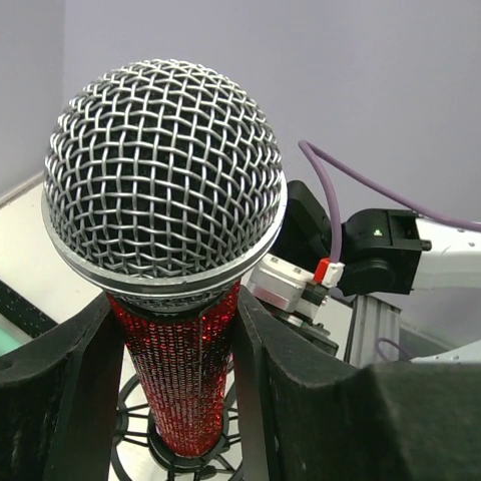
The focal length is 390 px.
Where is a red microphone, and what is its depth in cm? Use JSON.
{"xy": [164, 197], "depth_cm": 6.8}
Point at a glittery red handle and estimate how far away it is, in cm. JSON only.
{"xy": [179, 358], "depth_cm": 11.3}
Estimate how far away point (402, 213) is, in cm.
38.3
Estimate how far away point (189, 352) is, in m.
0.11
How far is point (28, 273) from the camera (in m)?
0.68
